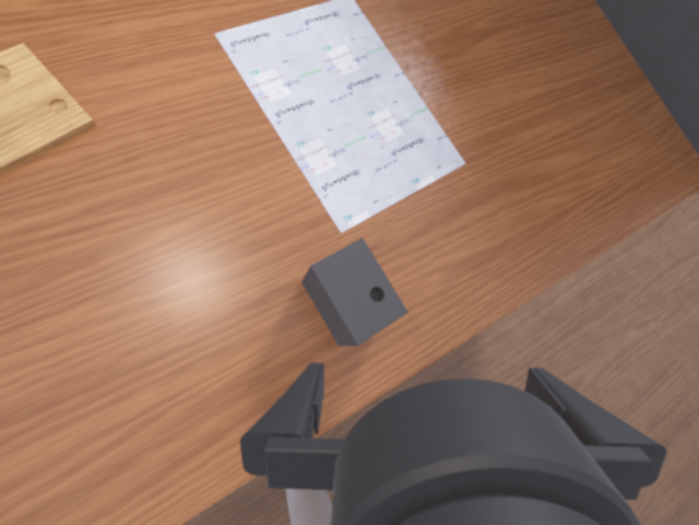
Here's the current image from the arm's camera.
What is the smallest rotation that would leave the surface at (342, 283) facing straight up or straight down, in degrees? 0
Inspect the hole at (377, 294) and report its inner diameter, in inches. 0.6
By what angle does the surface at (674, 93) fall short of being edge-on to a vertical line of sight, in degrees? 0
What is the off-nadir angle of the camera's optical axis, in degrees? 20
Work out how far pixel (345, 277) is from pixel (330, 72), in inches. 11.9
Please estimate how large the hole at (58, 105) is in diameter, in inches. 0.6
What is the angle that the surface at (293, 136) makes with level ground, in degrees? 0
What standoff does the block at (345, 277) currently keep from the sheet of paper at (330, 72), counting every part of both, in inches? 1.2
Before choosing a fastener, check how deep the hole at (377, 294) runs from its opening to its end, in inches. 0.7
